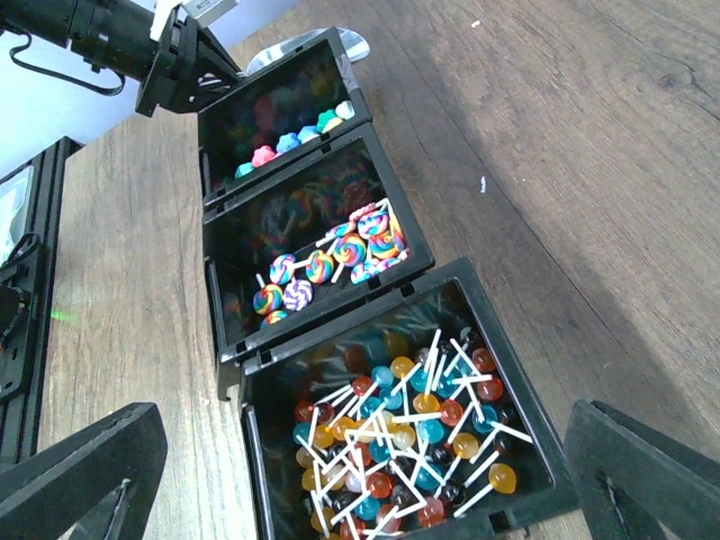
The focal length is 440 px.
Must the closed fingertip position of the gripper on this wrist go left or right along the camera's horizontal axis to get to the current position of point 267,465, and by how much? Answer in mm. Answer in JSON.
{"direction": "left", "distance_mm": 55}

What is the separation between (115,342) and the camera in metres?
0.425

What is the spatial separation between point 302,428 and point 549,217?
0.723 feet

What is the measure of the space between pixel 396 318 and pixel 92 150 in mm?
568

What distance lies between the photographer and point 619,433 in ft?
0.248

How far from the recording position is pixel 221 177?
0.382 meters

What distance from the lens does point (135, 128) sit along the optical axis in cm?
58.3

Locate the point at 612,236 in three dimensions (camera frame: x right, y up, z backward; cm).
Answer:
(16.3, 2.1, -27.8)

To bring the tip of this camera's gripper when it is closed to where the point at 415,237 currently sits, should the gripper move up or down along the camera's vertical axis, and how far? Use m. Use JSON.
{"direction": "up", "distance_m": 0.052}

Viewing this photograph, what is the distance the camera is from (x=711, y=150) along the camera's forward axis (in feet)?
0.906

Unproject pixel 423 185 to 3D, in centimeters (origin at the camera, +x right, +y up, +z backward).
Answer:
(5.3, 6.9, -35.5)

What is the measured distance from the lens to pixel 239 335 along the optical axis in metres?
0.291

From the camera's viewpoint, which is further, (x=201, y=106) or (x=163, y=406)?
(x=201, y=106)

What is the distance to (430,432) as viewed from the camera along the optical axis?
0.826 ft

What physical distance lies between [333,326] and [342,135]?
0.139 metres

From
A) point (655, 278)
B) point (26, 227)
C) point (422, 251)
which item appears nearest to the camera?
point (422, 251)

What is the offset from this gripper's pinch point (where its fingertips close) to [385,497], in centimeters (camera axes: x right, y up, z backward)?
(1.4, -9.9, -16.0)

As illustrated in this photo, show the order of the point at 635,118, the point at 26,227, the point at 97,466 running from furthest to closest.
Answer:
1. the point at 26,227
2. the point at 635,118
3. the point at 97,466

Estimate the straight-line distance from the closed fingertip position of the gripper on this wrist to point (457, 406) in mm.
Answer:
172

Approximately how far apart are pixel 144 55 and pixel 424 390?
0.337m

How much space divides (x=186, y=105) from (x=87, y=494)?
14.97 inches

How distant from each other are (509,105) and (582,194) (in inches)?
4.08

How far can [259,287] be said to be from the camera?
36.5cm

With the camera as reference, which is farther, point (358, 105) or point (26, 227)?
point (26, 227)

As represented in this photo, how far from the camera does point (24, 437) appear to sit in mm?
419

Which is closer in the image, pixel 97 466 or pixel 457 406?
pixel 97 466

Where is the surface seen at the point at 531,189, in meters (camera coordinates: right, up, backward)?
(0.125, 0.058, -0.315)
